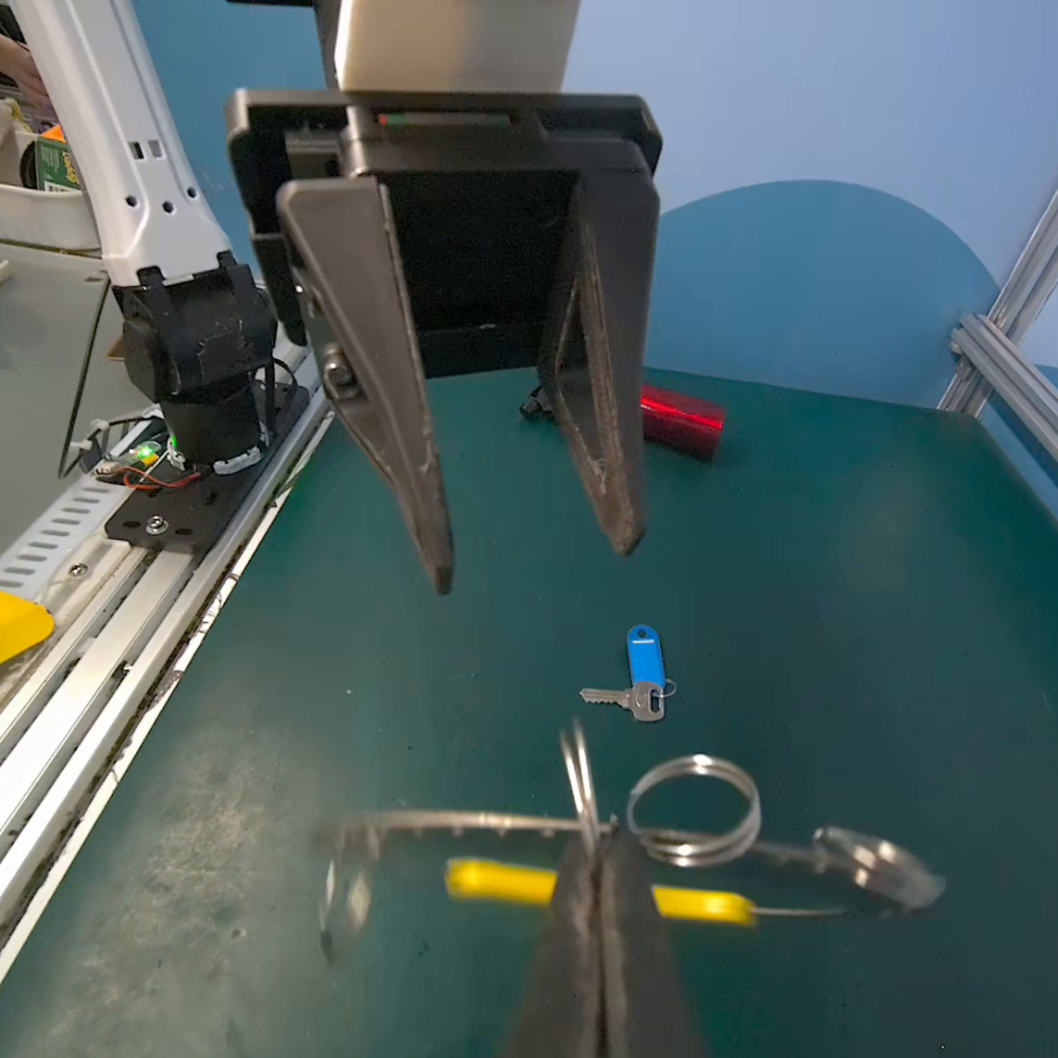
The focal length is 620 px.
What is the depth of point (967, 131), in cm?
64.1
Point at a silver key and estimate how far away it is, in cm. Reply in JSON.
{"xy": [641, 700], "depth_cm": 40.4}
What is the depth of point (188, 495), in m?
0.46
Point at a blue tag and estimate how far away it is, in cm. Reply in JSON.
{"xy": [641, 641], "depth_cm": 43.3}
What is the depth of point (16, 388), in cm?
53.2
